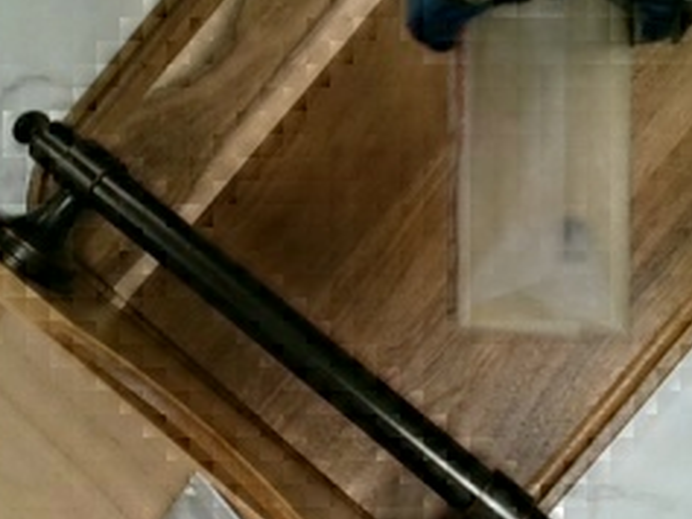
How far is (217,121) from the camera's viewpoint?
466mm

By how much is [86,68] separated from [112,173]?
124mm

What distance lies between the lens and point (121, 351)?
1.249 feet

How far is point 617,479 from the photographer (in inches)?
17.30

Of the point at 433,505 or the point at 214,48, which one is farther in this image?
the point at 214,48

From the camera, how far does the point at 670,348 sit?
424 mm

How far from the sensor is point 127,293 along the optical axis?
1.521 feet

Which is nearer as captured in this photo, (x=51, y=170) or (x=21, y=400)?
(x=51, y=170)

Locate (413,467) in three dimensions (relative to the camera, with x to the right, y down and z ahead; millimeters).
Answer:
(28, 87, 375)

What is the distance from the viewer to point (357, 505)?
0.434m

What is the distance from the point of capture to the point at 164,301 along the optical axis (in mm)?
459

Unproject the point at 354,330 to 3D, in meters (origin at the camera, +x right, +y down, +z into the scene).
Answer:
(0.004, 0.035, 0.445)

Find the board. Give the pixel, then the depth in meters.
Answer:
(337, 217), 0.452 meters

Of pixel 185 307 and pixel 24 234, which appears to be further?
pixel 185 307

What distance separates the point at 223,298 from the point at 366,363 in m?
0.092

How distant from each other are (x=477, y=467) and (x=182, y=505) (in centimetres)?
14.3

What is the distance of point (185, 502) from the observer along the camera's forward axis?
0.420 m

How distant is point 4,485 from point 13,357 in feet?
0.209
